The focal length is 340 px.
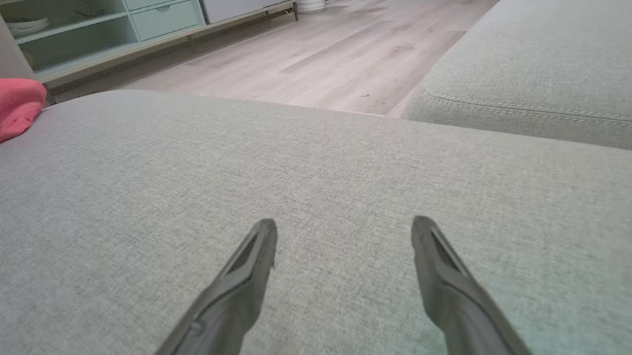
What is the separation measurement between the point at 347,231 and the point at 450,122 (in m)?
0.286

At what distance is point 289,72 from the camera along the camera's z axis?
1.684 meters

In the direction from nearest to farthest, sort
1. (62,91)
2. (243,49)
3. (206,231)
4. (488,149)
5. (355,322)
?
(355,322) → (206,231) → (488,149) → (62,91) → (243,49)

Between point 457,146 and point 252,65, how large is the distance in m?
1.842

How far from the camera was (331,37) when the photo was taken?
7.335 ft

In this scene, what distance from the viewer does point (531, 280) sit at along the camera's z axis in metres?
0.107

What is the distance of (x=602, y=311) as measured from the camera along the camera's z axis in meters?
0.093

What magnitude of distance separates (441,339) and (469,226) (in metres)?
0.055

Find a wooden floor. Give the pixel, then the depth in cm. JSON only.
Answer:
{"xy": [325, 59], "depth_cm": 181.1}

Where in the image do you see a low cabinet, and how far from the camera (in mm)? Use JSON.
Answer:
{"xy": [108, 11], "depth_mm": 1851}

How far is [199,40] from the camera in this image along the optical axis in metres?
2.583

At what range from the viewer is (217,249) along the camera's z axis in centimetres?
14.3

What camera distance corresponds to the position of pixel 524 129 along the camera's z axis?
1.093ft

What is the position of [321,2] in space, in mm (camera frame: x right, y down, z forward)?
(50, -1570, 3114)

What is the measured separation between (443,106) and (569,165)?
22.5 cm

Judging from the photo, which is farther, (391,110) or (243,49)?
(243,49)

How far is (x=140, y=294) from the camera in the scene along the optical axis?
129mm

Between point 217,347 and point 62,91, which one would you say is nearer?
point 217,347

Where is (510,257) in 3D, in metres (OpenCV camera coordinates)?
(0.072, 0.029, 0.116)
